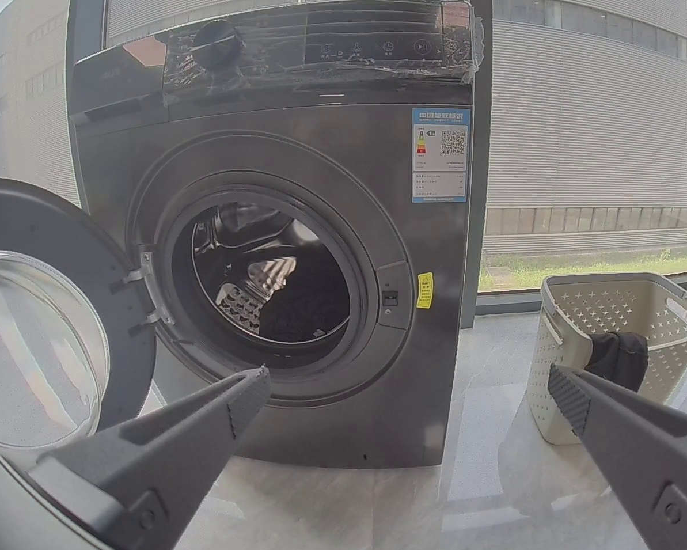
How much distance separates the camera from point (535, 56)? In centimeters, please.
The depth is 65.8 cm.

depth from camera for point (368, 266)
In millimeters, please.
Roughly 400 mm.

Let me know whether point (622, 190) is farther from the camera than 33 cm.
yes

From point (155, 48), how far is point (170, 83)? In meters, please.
About 0.064 m, straight-line.

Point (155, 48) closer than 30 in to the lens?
yes

